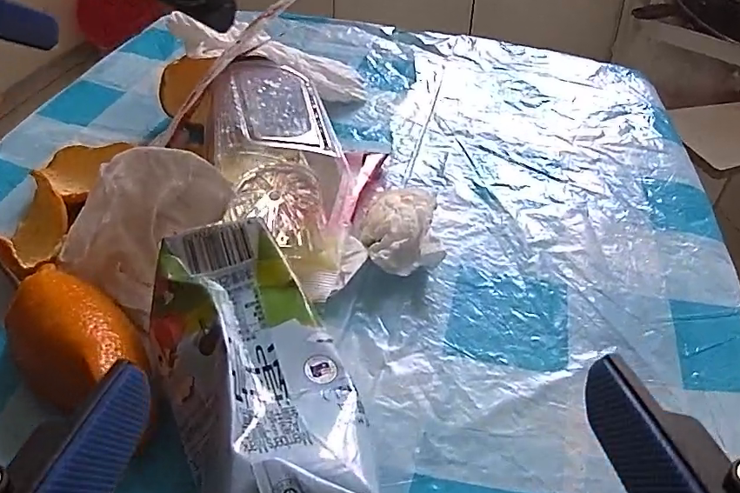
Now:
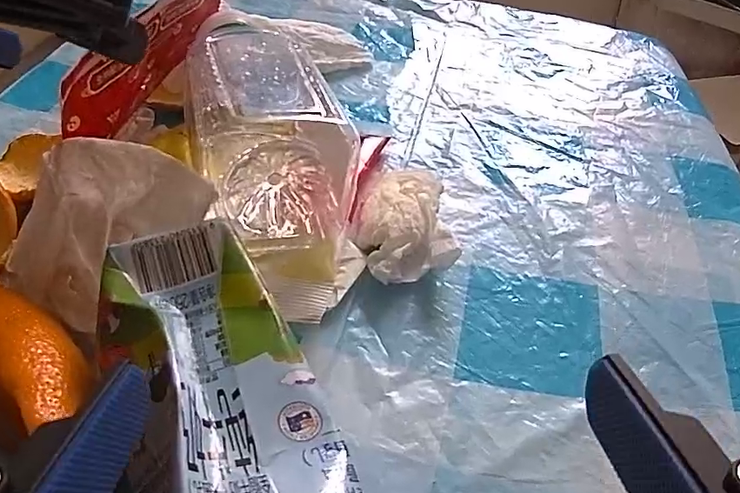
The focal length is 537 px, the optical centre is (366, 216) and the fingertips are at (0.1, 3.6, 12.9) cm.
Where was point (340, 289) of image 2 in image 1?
[346, 274]
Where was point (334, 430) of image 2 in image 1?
[347, 377]
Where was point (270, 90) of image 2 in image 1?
[280, 121]
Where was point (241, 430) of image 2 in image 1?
[274, 374]
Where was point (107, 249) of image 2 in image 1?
[159, 239]
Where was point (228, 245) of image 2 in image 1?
[261, 238]
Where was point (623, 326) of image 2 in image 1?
[587, 316]
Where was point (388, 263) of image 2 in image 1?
[387, 252]
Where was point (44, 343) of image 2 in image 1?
[104, 314]
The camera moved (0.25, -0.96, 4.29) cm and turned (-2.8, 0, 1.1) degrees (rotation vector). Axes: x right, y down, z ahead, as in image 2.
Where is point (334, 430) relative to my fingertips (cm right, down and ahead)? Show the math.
Same point in image 1: (347, 377)
Lens distortion: too large to triangulate
Estimated depth ≈ 12.4 cm
Right of the camera ≈ -0.8 cm
Down from the camera ≈ 5.3 cm
From the fingertips = (right, down, depth) - fingertips = (-0.8, 5.3, 12.4) - (0.1, 3.6, 12.9) = (-0.9, 1.7, -0.5) cm
Would the fingertips close on that exact spot? maybe
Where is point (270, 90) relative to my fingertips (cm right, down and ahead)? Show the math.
Same point in image 1: (280, 121)
Lens distortion: small
With the camera's turn undone = (280, 121) rotated by (2.8, 0, -1.1) degrees = (277, 95)
Parallax in x = 277 - 270 = 7 px, too small to triangulate
Estimated depth ≈ 20.8 cm
Right of the camera = (x - centre x) * depth / focal length = (270 - 366) * 20.8 / 537 = -3.7 cm
Down from the camera = (y - centre y) * depth / focal length = (90 - 216) * 20.8 / 537 = -4.9 cm
From the fingertips = (right, down, depth) - fingertips = (-3.7, -4.9, 20.8) - (0.1, 3.6, 12.9) = (-3.8, -8.5, 7.9) cm
Would the fingertips close on that exact spot? no
